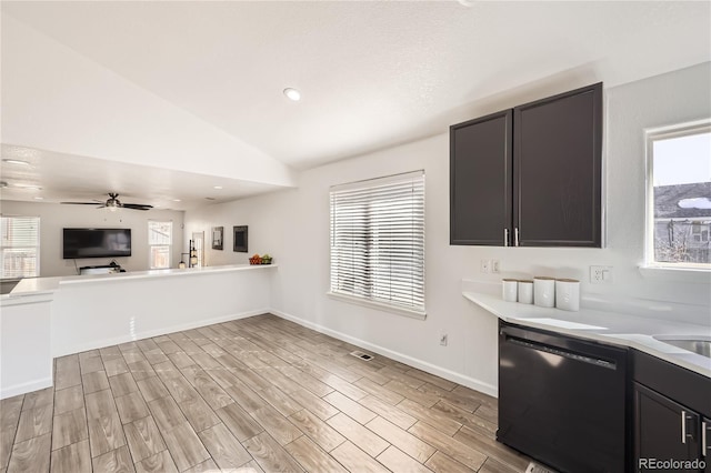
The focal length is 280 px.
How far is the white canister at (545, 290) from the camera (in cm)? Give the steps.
Edge pixels: (544, 277), (544, 307)
Actual size: about 22.0 cm
Size in the image = 307 - 277 = 30 px
Depth = focal length * actual size / size in the image = 280 * 22.0 / 30 = 205.3 cm
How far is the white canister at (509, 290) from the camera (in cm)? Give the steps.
Edge pixels: (509, 278), (509, 301)
Actual size: about 18.0 cm
Size in the image = 301 - 278 = 23 px
Depth = focal length * actual size / size in the image = 280 * 18.0 / 23 = 219.1 cm
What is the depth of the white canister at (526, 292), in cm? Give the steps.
Edge pixels: (525, 279), (525, 304)
Actual size: about 18.4 cm
Size in the image = 304 - 279 = 25 px
Depth = focal length * actual size / size in the image = 280 * 18.4 / 25 = 206.1 cm
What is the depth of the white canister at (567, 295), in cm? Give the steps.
Edge pixels: (568, 278), (568, 310)
Actual size: about 22.3 cm
Size in the image = 310 - 278 = 32 px
Depth = focal length * actual size / size in the image = 280 * 22.3 / 32 = 195.1 cm
